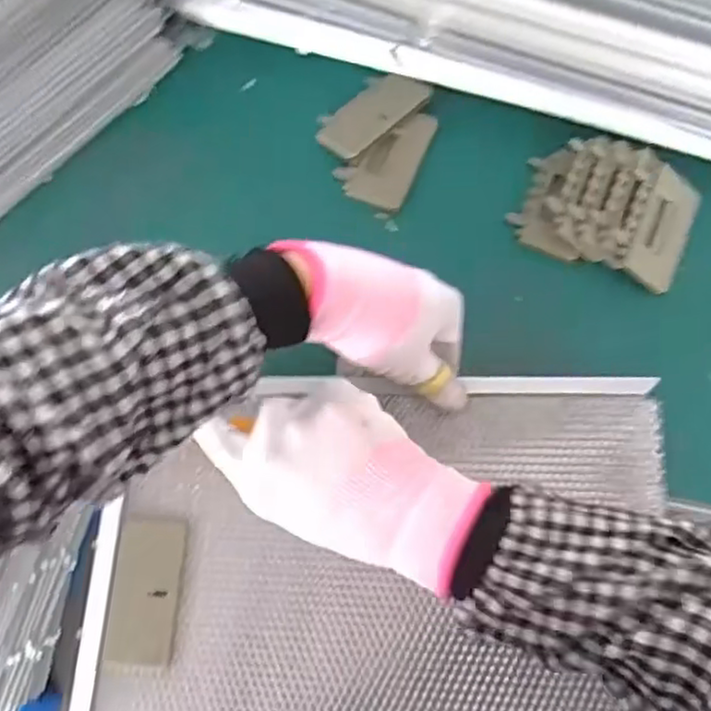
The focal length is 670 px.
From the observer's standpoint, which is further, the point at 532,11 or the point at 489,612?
the point at 532,11

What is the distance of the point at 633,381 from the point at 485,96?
9.59 inches

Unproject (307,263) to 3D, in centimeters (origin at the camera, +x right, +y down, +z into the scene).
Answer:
(-2.3, -4.4, 32.5)

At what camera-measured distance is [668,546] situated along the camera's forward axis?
1.033 ft

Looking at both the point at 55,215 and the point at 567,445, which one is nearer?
the point at 567,445

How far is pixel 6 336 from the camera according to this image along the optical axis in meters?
0.252

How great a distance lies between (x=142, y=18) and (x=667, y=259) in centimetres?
42.1

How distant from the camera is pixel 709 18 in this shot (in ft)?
1.523

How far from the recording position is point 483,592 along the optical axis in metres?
0.321

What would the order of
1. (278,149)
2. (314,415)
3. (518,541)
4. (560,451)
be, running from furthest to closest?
(278,149) → (560,451) → (314,415) → (518,541)

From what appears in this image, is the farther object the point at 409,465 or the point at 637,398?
the point at 637,398

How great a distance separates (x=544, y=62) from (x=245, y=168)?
241 mm

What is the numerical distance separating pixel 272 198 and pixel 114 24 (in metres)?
0.166

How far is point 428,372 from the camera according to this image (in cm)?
39.9

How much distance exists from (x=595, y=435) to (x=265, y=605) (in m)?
0.232

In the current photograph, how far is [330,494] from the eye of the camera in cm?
34.8

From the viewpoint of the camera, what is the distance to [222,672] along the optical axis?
407mm

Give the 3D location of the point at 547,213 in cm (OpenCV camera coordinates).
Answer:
(13.6, -10.1, 47.8)

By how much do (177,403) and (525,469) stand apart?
22.7 centimetres

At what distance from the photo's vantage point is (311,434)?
1.146 feet

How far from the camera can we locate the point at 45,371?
0.839 ft

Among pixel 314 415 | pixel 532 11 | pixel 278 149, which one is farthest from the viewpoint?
pixel 278 149

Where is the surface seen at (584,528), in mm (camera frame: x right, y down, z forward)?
(107, 81, 314)
